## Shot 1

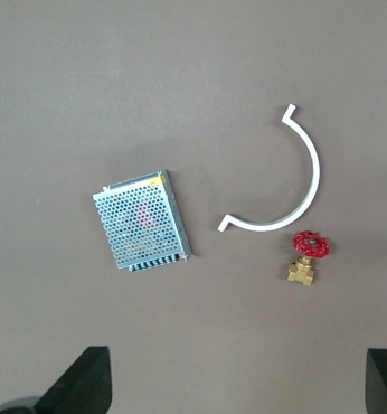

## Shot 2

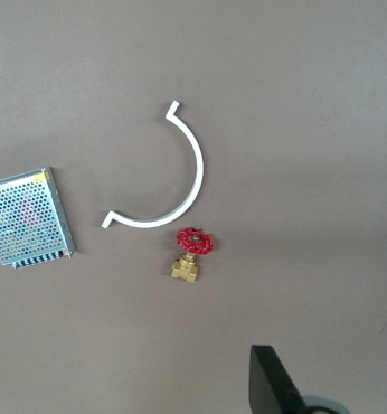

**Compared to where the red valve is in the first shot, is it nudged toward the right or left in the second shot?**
left

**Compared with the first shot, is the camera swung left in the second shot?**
no

